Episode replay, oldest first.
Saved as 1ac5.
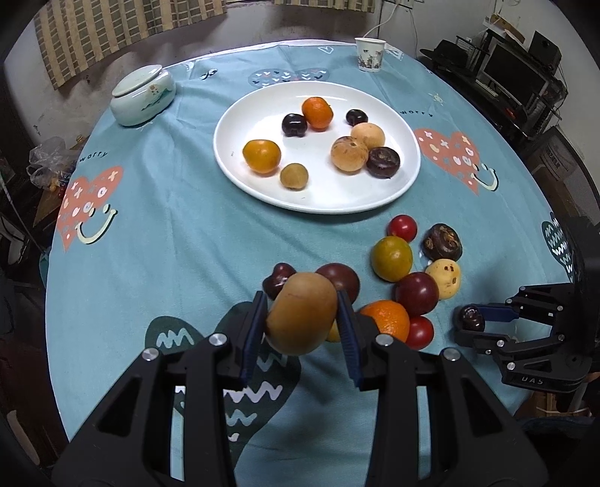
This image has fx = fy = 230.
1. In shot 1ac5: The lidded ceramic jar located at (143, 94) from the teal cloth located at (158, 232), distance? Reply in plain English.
I'd say 267 mm.
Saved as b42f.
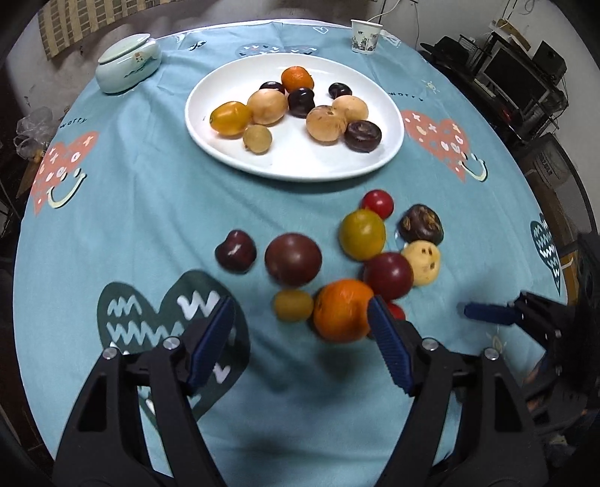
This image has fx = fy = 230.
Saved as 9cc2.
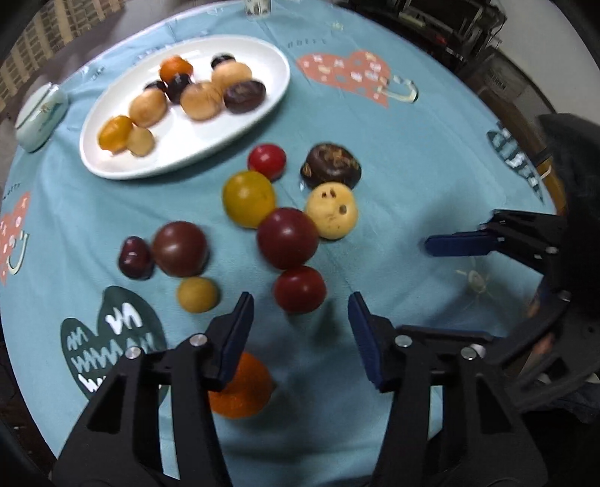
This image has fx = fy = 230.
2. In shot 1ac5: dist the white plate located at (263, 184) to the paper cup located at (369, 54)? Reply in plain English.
Just about 424 mm.
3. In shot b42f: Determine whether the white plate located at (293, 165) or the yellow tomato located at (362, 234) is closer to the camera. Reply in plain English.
The yellow tomato is the nearer one.
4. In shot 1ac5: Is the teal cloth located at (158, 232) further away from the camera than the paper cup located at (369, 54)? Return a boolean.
false
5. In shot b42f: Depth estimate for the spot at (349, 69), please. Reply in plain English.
Roughly 269 mm.
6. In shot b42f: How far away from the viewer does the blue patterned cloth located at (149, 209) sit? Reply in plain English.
179 mm, roughly.
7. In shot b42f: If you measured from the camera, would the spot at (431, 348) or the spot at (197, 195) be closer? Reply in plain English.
The spot at (431, 348) is closer to the camera.
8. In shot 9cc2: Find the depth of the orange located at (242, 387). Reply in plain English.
Somewhere near 99 mm.
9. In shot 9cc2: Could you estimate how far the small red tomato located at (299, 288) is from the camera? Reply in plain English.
The small red tomato located at (299, 288) sits about 135 mm away.
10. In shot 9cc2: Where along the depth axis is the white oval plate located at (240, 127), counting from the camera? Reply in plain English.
160 mm.
